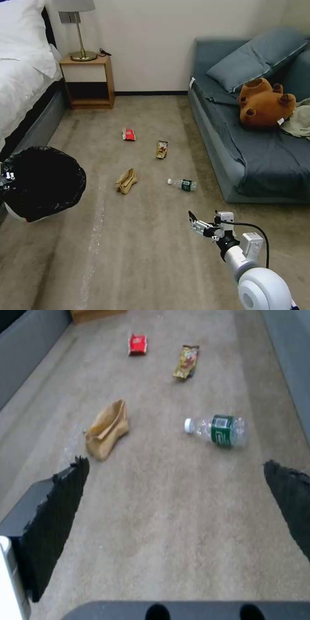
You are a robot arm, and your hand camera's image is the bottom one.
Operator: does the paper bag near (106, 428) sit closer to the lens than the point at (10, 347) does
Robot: yes
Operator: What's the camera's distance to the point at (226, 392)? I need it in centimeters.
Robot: Roughly 72.5 cm.
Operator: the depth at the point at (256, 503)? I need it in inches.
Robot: The point at (256, 503) sits about 18.8 in away.
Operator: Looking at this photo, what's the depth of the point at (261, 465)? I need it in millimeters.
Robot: Around 530 mm.
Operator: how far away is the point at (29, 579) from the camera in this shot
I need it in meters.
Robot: Estimated at 0.072 m.
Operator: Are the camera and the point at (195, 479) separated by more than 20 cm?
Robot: yes
